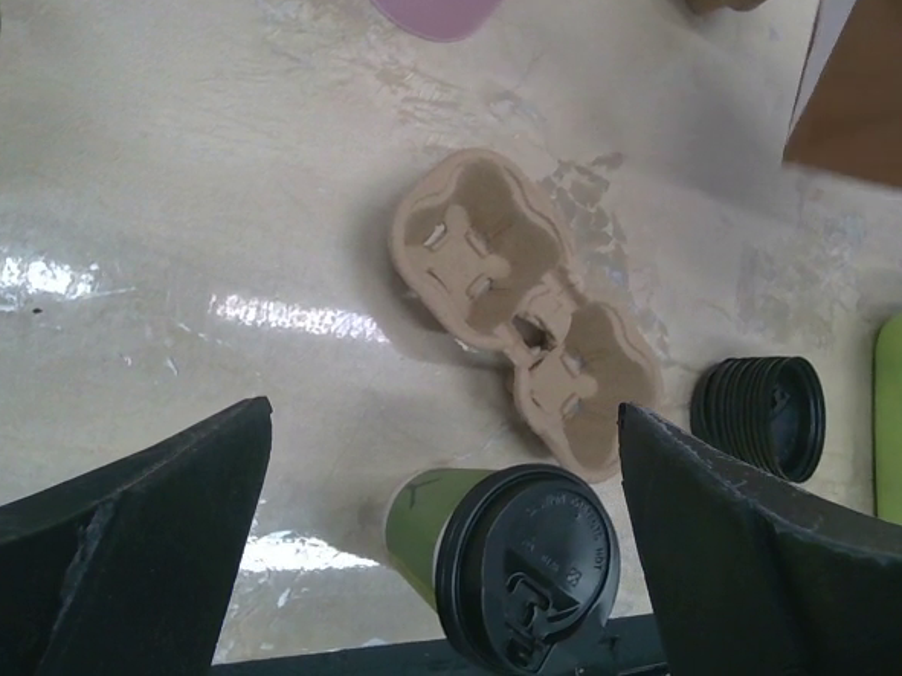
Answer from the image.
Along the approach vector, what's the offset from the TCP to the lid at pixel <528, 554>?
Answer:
9 millimeters
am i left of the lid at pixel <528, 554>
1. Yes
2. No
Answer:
1.
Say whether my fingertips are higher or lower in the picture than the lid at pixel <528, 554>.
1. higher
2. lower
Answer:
1.
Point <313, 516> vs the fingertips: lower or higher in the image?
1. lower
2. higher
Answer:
1.
